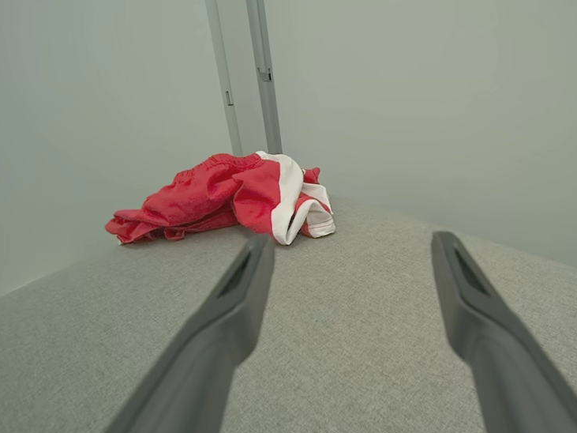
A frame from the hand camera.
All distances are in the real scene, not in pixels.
The distance from point (344, 186) to point (101, 206) is 55.2 cm.
The camera is separated from point (223, 353) by 7.9 cm.
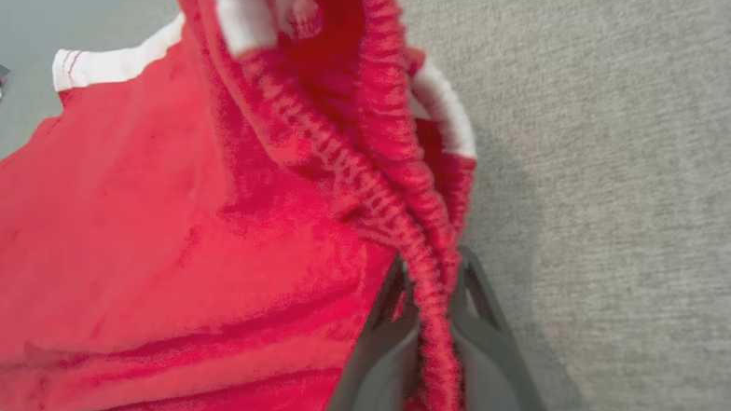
The distance from point (33, 291) to the red shorts near (129, 264) is 6.2 cm.
The camera is separated from the red shorts near (129, 264) by 17.7 cm.
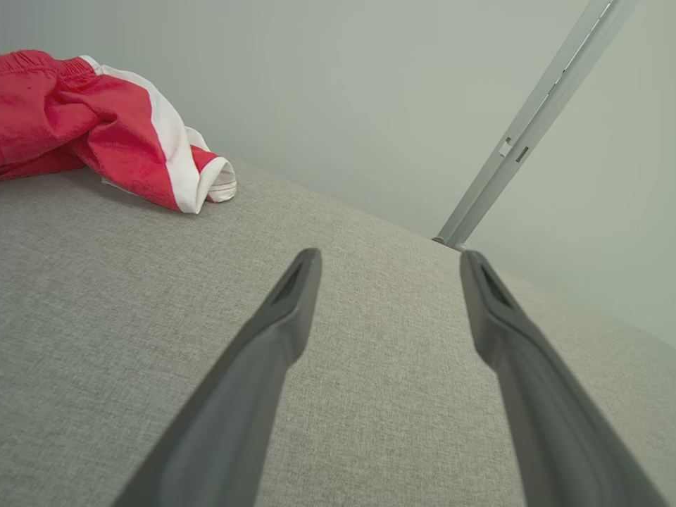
The distance from point (341, 449) to the garment near (59, 134) is 28.1 cm.
The camera is separated from point (157, 195) by 29.1 cm.
